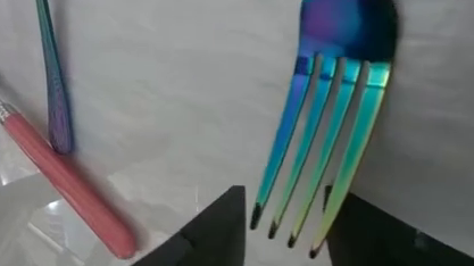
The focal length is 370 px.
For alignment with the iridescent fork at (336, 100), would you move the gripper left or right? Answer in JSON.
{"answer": "right"}

